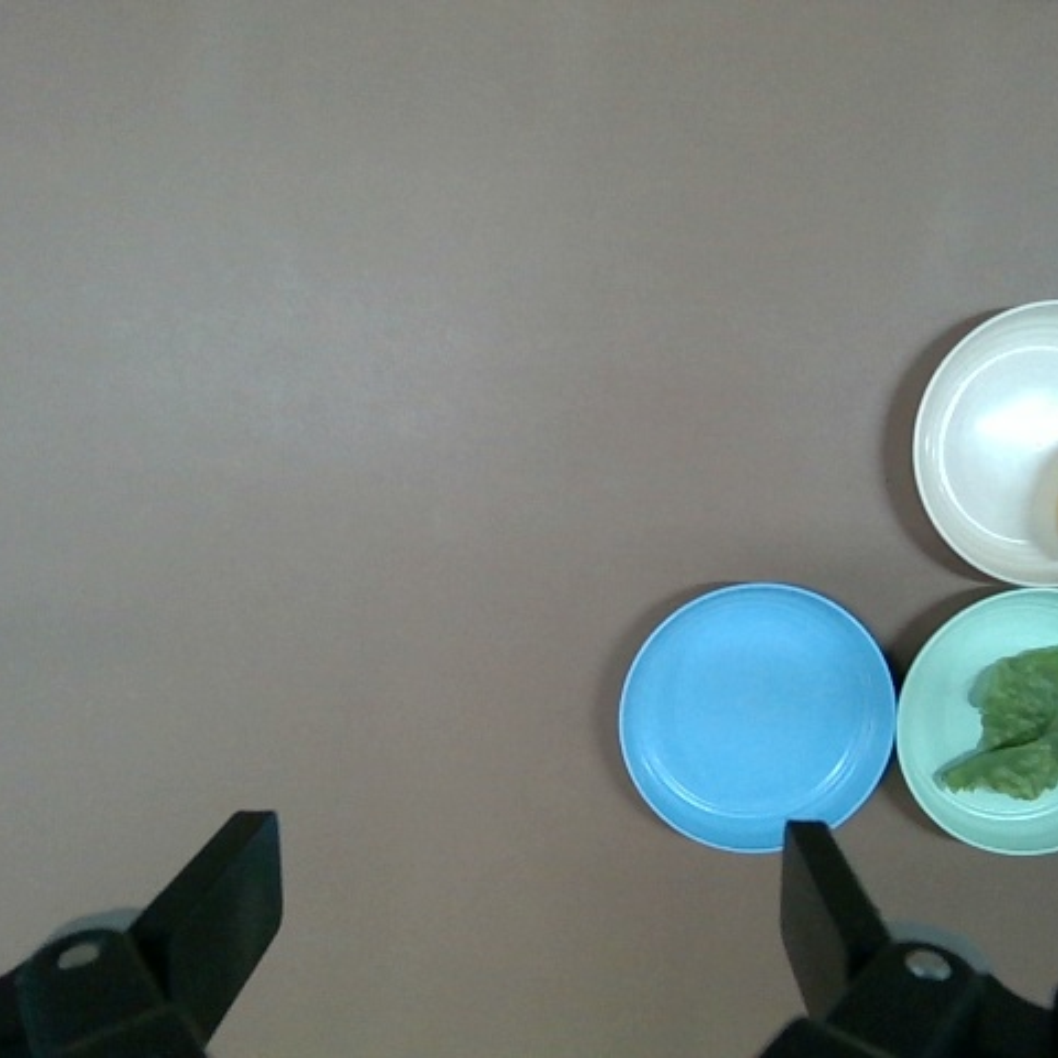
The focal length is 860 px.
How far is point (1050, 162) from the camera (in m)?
0.592
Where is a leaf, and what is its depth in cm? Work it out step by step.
Position in the image: (1056, 704)
Opposite edges: (1000, 659), (1055, 784)
Size in the image = sqrt((1055 - 1000)**2 + (784 - 659)**2) = 137 px
True size ~ 9.7 cm
Depth = focal length * true size / size in the image = 860 * 9.7 / 137 = 60.9 cm
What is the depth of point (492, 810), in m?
0.638
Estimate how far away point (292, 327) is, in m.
0.598
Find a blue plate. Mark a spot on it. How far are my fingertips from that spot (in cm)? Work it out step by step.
Where the fingertips would meet: pixel (532, 861), depth ~ 16.4 cm
Blue plate: pixel (759, 693), depth ~ 62.5 cm
Ahead = object depth - fingertip depth = 62.5 - 16.4 = 46.1 cm
Right of the fingertips ~ 13.7 cm
Down from the fingertips ~ 5.1 cm
Straight-line distance = sqrt(ahead**2 + right**2 + down**2) = sqrt(46.1**2 + 13.7**2 + 5.1**2) = 48.4 cm
